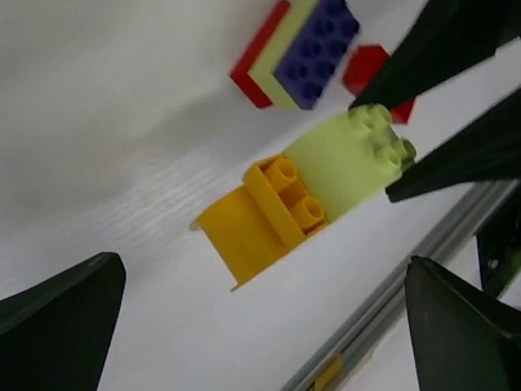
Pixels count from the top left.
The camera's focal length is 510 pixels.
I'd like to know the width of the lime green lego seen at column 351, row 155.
3.1 cm

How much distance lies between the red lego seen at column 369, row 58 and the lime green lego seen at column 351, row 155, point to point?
20.0 cm

